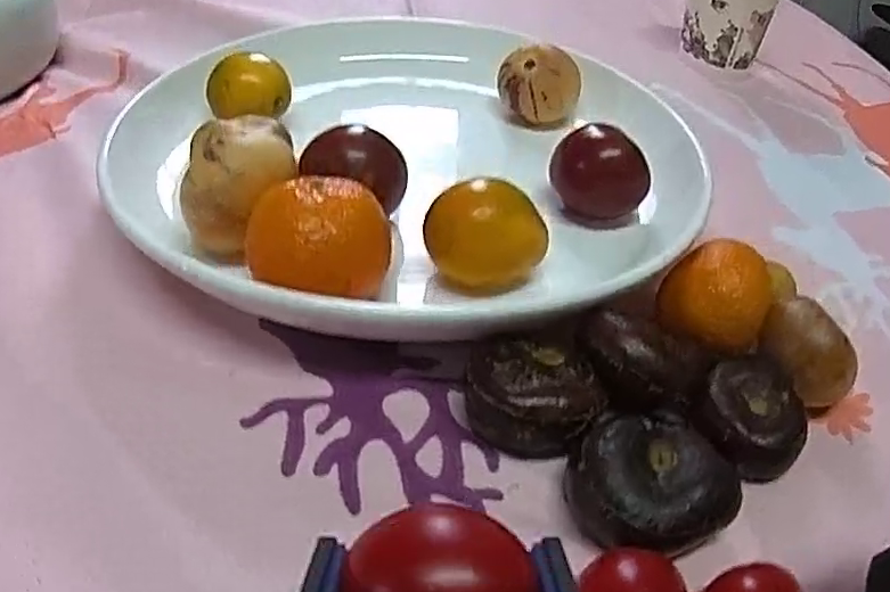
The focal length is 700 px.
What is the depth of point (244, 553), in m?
0.179
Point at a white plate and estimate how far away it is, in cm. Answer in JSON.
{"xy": [419, 83], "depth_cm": 35.4}
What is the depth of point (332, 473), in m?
0.199
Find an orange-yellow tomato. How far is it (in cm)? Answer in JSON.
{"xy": [482, 228], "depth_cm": 22.3}
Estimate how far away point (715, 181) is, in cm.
32.7
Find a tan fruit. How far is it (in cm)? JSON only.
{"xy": [236, 156], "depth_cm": 21.7}
